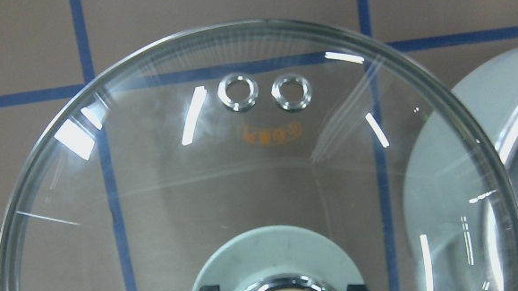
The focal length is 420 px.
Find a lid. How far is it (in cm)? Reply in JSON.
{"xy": [109, 243], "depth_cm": 38.1}
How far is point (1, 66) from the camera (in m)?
0.358
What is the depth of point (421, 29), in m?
0.360
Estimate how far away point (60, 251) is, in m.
0.358
